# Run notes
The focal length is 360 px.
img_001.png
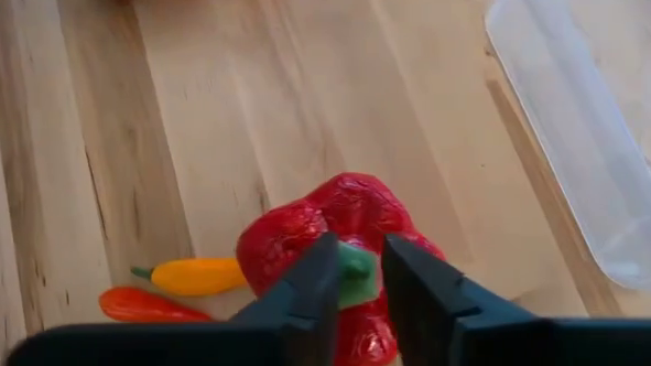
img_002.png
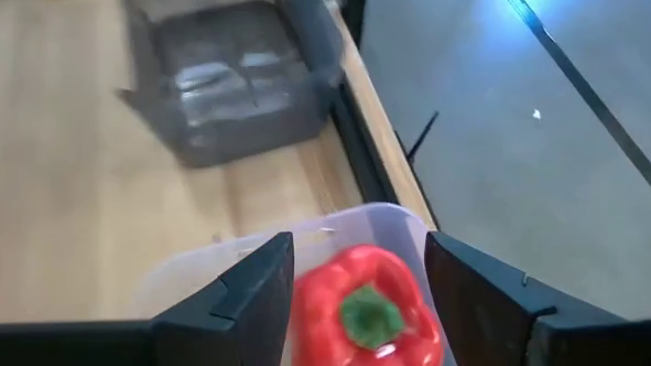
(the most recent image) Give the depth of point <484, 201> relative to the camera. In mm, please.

approximately 1254 millimetres

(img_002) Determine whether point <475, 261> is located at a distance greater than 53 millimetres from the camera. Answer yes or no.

yes

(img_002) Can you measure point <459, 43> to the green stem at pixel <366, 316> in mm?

approximately 1755 millimetres

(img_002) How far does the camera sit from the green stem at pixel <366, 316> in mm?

approximately 152 millimetres

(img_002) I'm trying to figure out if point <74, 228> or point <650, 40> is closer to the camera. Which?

point <74, 228>

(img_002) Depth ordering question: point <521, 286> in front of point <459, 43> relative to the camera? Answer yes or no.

yes

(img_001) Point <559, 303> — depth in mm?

approximately 175 millimetres

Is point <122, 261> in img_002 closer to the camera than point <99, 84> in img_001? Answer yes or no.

no

